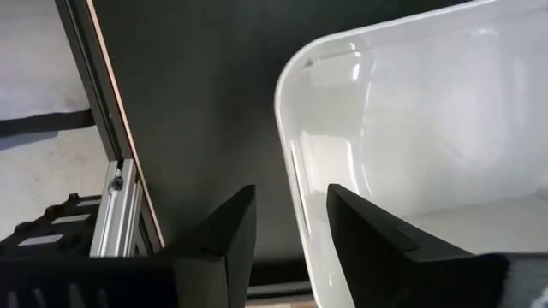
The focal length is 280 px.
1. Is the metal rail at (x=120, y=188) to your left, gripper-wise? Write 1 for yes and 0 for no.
1
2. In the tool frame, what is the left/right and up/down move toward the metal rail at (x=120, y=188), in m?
Left 0.120 m and down 0.038 m.
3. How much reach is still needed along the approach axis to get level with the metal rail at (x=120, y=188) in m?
0.082 m.
